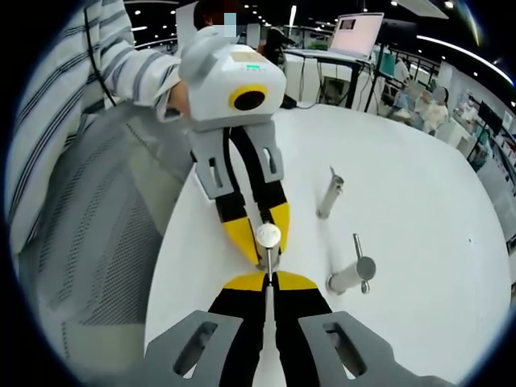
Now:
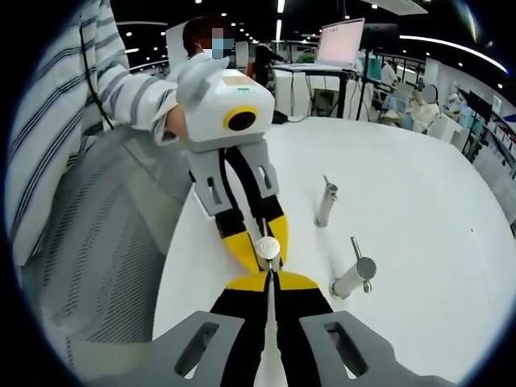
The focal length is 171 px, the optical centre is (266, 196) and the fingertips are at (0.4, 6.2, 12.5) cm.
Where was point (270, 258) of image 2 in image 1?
[269, 246]
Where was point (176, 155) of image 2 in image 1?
[179, 133]
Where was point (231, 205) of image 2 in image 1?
[233, 188]
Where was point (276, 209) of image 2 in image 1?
[279, 195]
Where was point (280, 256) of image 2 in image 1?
[280, 245]
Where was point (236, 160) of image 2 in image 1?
[241, 141]
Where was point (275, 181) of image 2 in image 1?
[280, 165]
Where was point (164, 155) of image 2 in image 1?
[166, 133]
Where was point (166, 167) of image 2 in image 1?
[168, 145]
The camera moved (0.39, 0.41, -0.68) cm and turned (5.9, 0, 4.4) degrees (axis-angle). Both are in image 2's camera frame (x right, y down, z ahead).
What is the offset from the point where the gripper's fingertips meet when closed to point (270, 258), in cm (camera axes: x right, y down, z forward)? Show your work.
Same point in image 1: (269, 246)
Lens distortion: too large to triangulate
Depth ~ 12.2 cm
Right of the camera ~ 0.3 cm
Down from the camera ~ 4.6 cm
Offset = (right, down, depth) - fingertips = (0.3, 4.6, 12.2) - (0.4, 6.2, 12.5) = (-0.1, -1.6, -0.3) cm
Between the fingers? maybe
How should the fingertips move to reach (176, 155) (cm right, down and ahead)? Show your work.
Same point in image 1: (179, 133)
Lens distortion: too large to triangulate
Depth ~ 27.7 cm
Right of the camera ~ -16.4 cm
Down from the camera ~ -7.6 cm
Offset = (right, down, depth) - fingertips = (-16.4, -7.6, 27.7) - (0.4, 6.2, 12.5) = (-16.8, -13.8, 15.2) cm
Between the fingers? no
